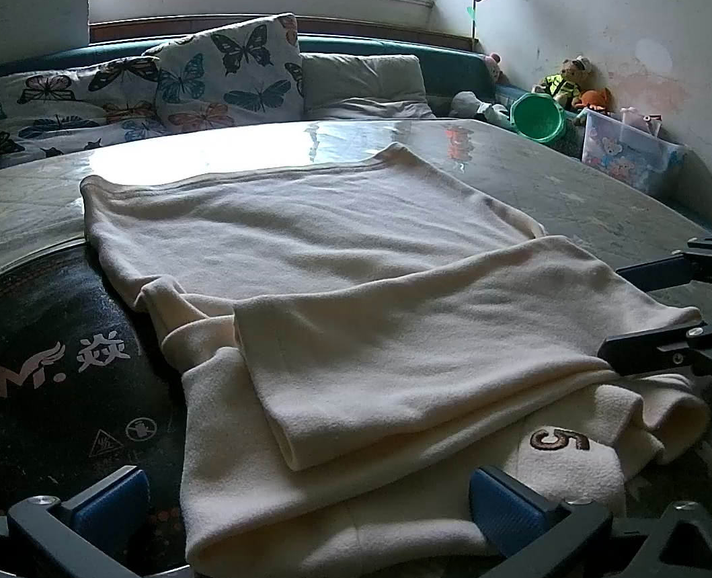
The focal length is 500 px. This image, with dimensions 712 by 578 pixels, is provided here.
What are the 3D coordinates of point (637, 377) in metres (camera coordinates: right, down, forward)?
(0.131, 0.037, 0.203)

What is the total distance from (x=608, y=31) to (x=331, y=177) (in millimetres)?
2181

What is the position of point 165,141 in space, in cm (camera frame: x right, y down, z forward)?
(-19.1, -15.7, 47.4)

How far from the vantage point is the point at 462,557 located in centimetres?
13.2

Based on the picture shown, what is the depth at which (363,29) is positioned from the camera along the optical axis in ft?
7.59

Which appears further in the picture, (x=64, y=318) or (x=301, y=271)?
(x=301, y=271)

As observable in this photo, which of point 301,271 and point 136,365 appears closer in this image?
point 136,365

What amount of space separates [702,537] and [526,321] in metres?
0.16

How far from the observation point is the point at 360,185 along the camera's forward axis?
1.240 feet

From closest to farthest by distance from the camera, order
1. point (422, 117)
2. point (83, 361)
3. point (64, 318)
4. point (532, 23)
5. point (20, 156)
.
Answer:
point (83, 361)
point (64, 318)
point (20, 156)
point (422, 117)
point (532, 23)

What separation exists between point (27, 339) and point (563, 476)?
0.754ft

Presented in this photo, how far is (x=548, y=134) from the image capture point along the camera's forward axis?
6.619 feet

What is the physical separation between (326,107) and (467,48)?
1.27 m

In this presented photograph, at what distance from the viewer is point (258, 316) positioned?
18.3 cm

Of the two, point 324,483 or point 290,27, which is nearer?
point 324,483

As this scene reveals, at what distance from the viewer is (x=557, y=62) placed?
2.15 meters

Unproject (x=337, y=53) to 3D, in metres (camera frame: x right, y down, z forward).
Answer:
(-0.059, -1.018, 1.981)

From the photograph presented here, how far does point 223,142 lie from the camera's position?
47.6 centimetres

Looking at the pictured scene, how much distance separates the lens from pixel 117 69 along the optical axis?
1.44 metres

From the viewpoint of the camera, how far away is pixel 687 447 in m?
0.17

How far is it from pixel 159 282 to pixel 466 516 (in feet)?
0.51

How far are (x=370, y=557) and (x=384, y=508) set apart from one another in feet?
0.06

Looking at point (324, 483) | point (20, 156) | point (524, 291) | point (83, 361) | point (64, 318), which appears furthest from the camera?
point (20, 156)
